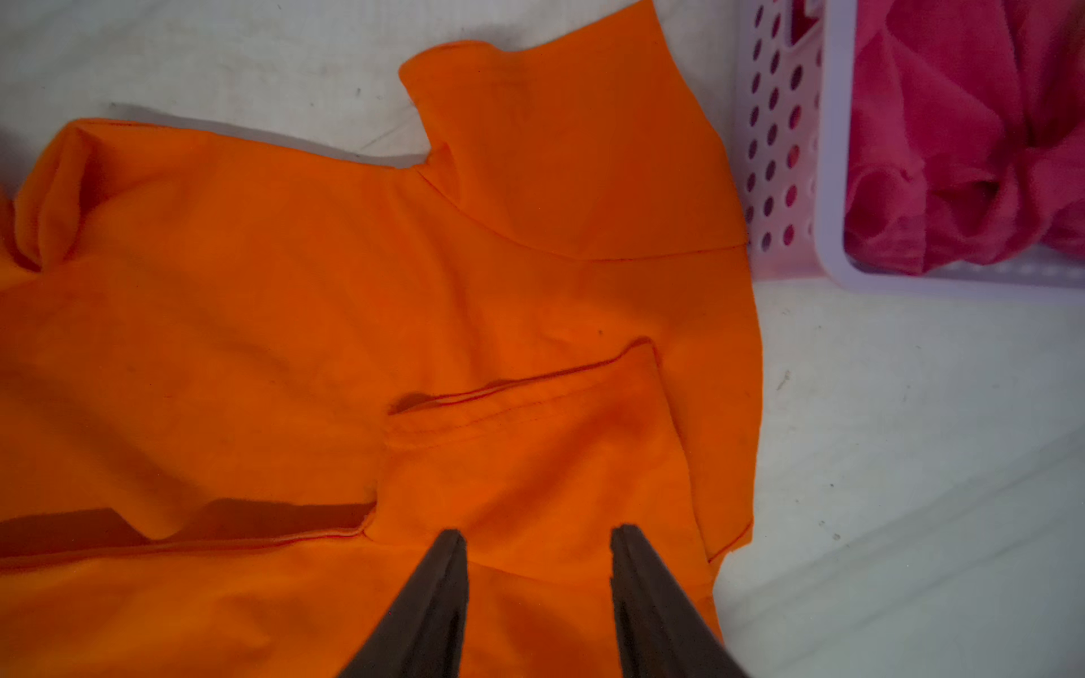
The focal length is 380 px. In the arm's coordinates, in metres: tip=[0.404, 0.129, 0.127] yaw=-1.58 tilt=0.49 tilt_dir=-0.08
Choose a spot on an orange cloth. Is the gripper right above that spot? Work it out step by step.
Orange cloth: pixel (250, 300)
Spot straight below the gripper: (531, 441)
Error right in the picture ≈ -0.144 m
Error up in the picture ≈ 0.067 m
Picture right, in the arm's axes = (cos(yaw), sin(yaw)) = (cos(-1.58), sin(-1.58)) = (-0.009, -1.000)
Picture up, in the arm's axes = (-sin(yaw), cos(yaw)) = (1.000, -0.009)
Move = error right × picture right + error up × picture up = -0.144 × (-0.009, -1.000) + 0.067 × (1.000, -0.009) = (0.068, 0.143) m
Target = tip + move = (0.404, 0.129) + (0.068, 0.143) = (0.472, 0.272) m
Length of the move = √(0.068² + 0.143²) = 0.158 m
Lined up (within 0.02 m)? 0.158 ≥ 0.02, so no
